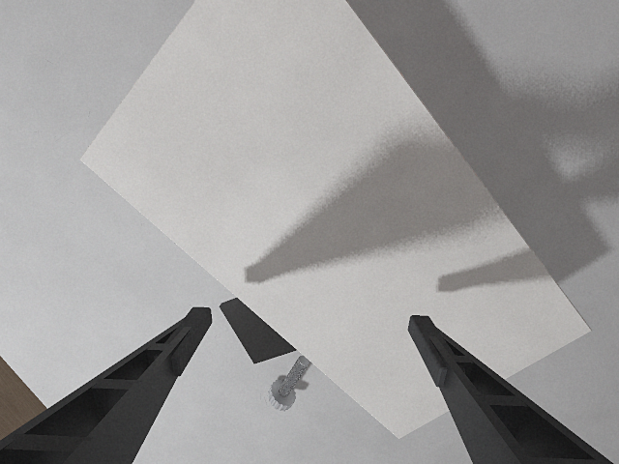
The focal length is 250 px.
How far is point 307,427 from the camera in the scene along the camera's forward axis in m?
0.249

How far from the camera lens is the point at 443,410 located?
148 mm

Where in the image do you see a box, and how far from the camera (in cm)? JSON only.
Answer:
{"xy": [328, 200], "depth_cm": 11.2}

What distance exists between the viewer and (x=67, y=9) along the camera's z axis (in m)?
0.150

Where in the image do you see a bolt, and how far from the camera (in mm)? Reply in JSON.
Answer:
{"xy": [283, 391], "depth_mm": 214}

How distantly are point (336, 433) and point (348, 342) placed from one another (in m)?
0.180

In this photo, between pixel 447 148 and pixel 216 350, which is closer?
pixel 447 148

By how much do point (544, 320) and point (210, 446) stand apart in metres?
0.311

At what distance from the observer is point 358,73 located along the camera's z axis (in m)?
0.097

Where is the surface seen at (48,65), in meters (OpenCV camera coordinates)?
(-0.163, -0.105, 0.160)

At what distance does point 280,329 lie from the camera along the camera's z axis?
0.134m

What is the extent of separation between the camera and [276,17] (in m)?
0.093

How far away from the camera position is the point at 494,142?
165 mm

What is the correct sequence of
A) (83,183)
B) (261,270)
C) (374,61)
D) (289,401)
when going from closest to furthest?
(374,61)
(261,270)
(83,183)
(289,401)

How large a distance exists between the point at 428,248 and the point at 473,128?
100 millimetres

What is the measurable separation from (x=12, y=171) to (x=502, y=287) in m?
0.317

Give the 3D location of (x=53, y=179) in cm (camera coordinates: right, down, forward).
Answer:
(-18.3, -3.8, 18.2)

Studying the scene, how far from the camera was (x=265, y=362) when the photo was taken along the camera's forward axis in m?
0.226

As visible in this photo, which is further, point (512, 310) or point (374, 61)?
point (512, 310)
